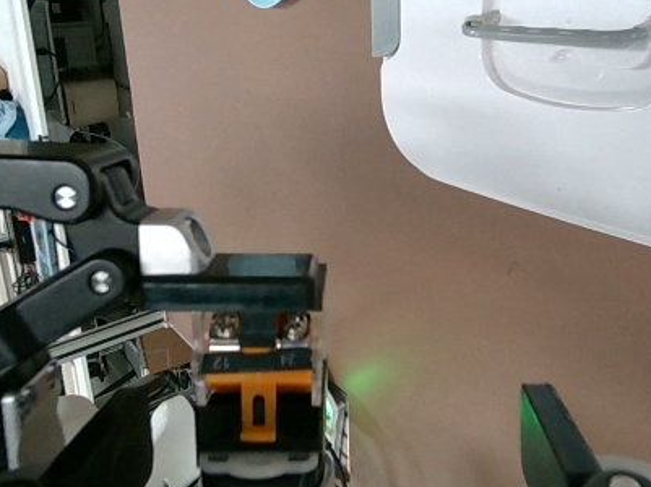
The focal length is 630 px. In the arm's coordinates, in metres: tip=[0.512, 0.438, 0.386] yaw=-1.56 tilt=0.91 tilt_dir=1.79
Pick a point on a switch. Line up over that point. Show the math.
Switch: at (262, 418)
Where the gripper would land: (335, 396)
Offset right in the image ~ 0.008 m, ignoring height (the point only appears left of the landing spot because of the viewpoint)
Offset up in the image ~ 0.012 m, ignoring height (the point only appears below the landing spot because of the viewpoint)
Image right, in the arm's axes = (cos(yaw), sin(yaw)) = (cos(-1.56), sin(-1.56)) = (0.011, -1.000)
Image up, in the arm's axes = (-sin(yaw), cos(yaw)) = (1.000, 0.011)
Move = offset right * image right + offset up * image up = 0.008 * (0.011, -1.000) + 0.012 * (1.000, 0.011) = (0.012, -0.008) m
Target = tip + move = (0.512, 0.438) + (0.012, -0.008) = (0.524, 0.430) m
Length of the move = sqrt(0.012**2 + (-0.008)**2) = 0.014 m
Lined up before the move (within 0.02 m)? 0.014 < 0.02, so yes
